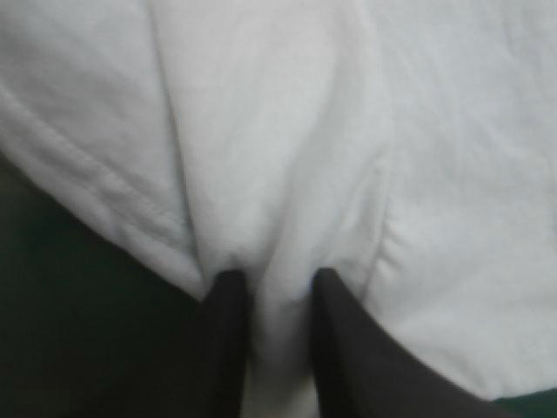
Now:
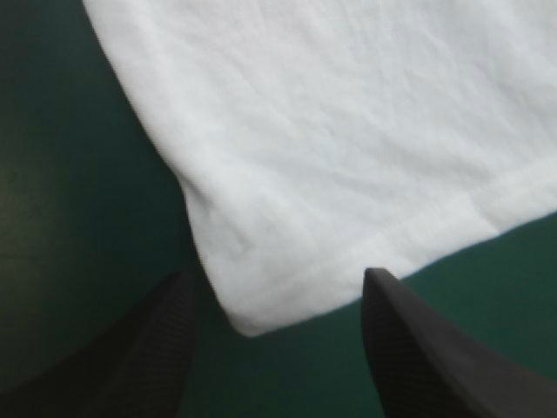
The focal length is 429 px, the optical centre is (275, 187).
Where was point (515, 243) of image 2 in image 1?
out of view
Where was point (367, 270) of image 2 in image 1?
on the gripper
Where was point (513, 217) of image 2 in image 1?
out of view
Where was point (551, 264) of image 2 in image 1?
out of view
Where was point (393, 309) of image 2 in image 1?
on the gripper
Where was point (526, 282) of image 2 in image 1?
out of view
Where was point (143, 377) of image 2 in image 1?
on the gripper
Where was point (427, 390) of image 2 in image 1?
on the gripper
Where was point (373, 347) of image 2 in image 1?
on the gripper
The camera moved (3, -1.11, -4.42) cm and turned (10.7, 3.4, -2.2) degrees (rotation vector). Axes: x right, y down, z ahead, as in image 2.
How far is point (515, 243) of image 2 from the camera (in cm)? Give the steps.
Match in image 1: out of view, so can't triangulate
Estimated depth ~ 17.5 cm
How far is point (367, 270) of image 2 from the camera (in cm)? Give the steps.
Match in image 1: it moves with the camera, so can't triangulate
Estimated depth ~ 11.6 cm
